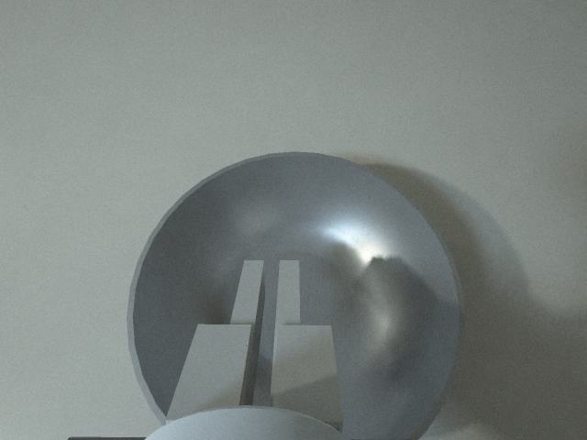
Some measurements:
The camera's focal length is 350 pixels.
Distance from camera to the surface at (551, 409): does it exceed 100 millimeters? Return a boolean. True
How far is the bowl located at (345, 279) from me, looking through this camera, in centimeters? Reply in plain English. The depth of the bowl located at (345, 279) is 22.6 centimeters.
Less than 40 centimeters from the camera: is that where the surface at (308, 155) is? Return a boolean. True
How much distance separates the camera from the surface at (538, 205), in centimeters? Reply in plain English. The camera is separated from the surface at (538, 205) by 25.4 centimeters.
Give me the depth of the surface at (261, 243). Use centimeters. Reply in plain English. The surface at (261, 243) sits 23.6 centimeters from the camera.
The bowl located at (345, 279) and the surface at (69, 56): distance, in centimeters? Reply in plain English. The vector from the bowl located at (345, 279) to the surface at (69, 56) has a length of 32.5 centimeters.
